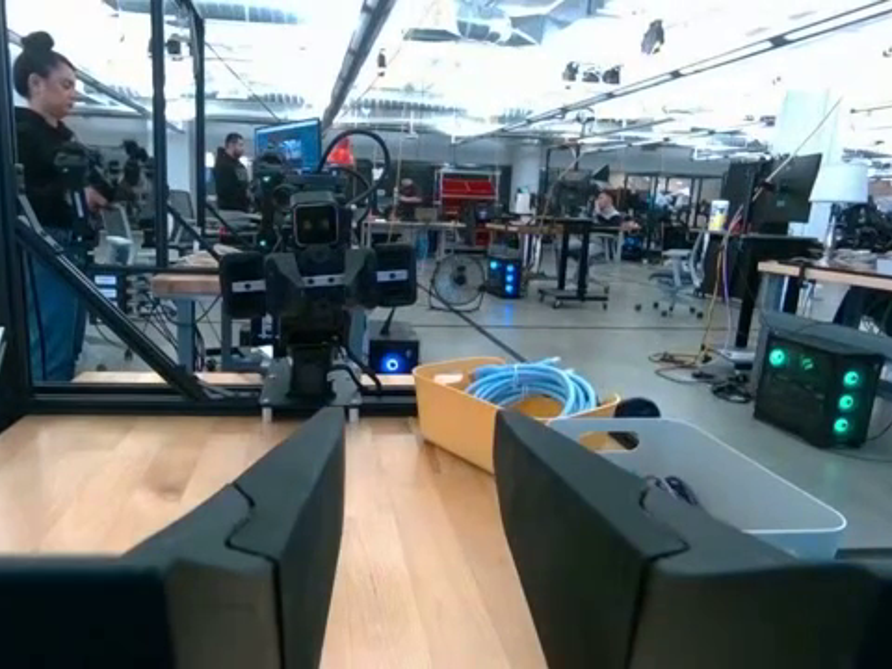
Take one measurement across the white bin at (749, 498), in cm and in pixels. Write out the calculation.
Actual size: about 20.1 cm
Edge pixels: (604, 418), (837, 542)
Apparent size = sqrt((837 - 604)^2 + (542 - 418)^2) = 264 px
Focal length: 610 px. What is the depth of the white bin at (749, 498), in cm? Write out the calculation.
Depth = focal length * actual size / apparent size = 610 * 20.1 / 264 = 46.4 cm
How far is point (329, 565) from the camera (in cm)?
8.9
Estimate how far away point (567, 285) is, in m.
6.114
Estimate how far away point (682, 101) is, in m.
5.171
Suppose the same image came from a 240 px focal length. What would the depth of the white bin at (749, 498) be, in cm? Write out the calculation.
Depth = focal length * actual size / apparent size = 240 * 20.1 / 264 = 18.3 cm
